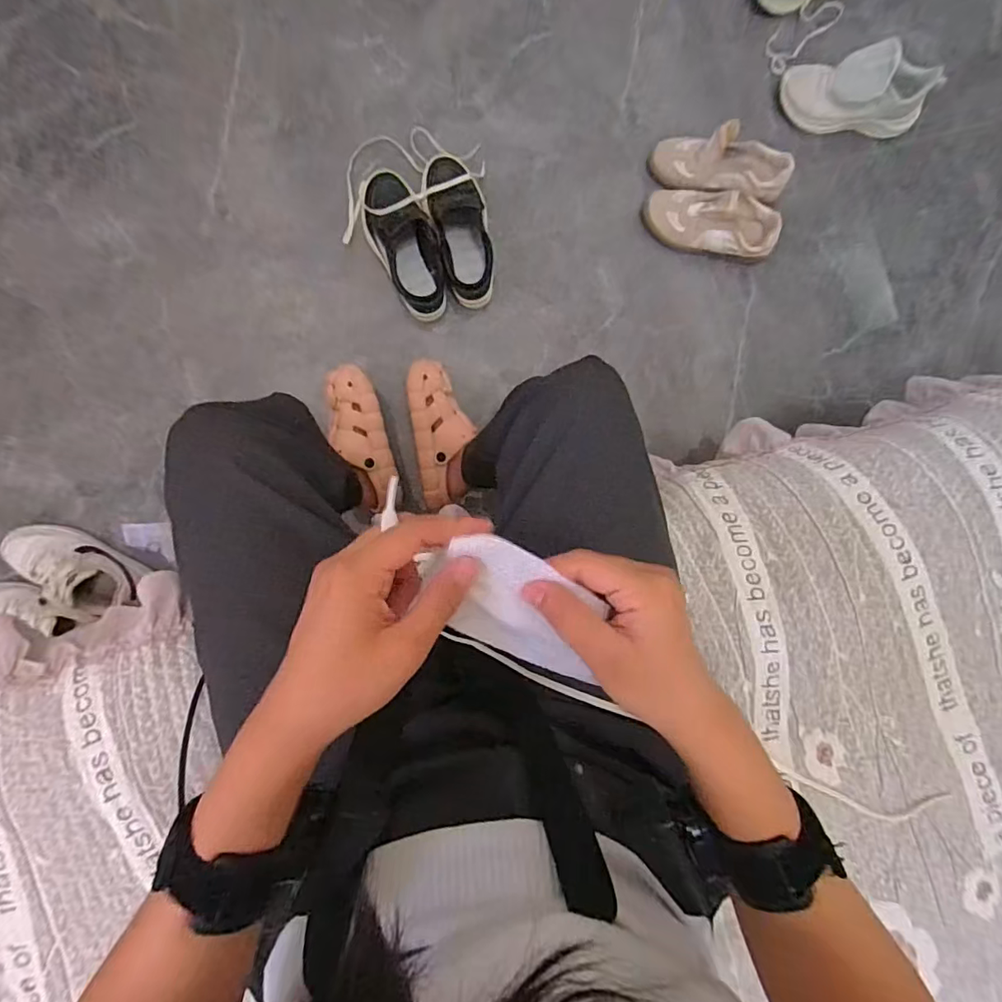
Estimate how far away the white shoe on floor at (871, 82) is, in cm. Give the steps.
Edges: (784, 114), (943, 69)
True size across the line of sight ≈ 27.3 cm
Apparent size = √((943 − 784)² + (114 − 69)²) = 165 px
Focal length ≈ 530 px
Distance from the camera = focal length × true size ÷ apparent size = 530 × 27.3 ÷ 165 = 87.7 cm
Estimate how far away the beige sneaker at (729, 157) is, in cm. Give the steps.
Edges: (654, 147), (794, 168)
True size across the line of sight ≈ 23.8 cm
Apparent size = √((794 − 654)² + (168 − 147)²) = 142 px
Distance from the camera = focal length × true size ÷ apparent size = 530 × 23.8 ÷ 142 = 88.8 cm
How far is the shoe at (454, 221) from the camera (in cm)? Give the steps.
Edges: (440, 154), (483, 308)
True size across the line of sight ≈ 27.1 cm
Apparent size = √((483 − 440)² + (308 − 154)²) = 160 px
Distance from the camera = focal length × true size ÷ apparent size = 530 × 27.1 ÷ 160 = 89.8 cm
